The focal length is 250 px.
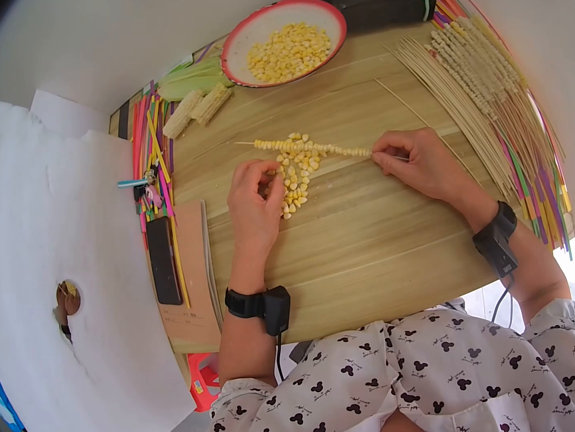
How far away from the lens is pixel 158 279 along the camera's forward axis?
421mm

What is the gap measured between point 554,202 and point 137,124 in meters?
0.807

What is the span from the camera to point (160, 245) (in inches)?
16.43

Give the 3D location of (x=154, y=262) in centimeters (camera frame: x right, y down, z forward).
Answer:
(-25.9, 8.6, 42.5)

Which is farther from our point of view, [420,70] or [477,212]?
[420,70]

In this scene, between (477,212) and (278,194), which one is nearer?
(477,212)

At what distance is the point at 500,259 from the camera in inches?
7.76

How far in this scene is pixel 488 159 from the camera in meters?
0.269

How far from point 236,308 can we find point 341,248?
0.548 ft

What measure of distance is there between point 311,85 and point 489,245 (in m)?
0.341

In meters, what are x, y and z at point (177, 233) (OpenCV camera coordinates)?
(-0.196, 0.030, 0.411)

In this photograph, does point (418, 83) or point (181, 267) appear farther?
point (181, 267)

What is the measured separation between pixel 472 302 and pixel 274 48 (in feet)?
3.811

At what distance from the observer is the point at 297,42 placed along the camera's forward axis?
0.344 m

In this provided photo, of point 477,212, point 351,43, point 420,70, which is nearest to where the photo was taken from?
point 477,212

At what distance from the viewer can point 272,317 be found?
0.310 m

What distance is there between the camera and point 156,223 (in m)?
0.425

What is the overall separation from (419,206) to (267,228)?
0.675ft

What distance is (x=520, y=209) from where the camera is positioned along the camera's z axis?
24.9 centimetres

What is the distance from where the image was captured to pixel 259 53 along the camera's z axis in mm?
376

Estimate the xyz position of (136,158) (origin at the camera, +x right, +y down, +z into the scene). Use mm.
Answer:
(-320, -121, 441)

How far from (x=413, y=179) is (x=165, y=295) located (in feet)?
1.484

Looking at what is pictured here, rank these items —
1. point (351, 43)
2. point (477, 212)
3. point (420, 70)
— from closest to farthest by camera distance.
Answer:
point (477, 212) < point (420, 70) < point (351, 43)
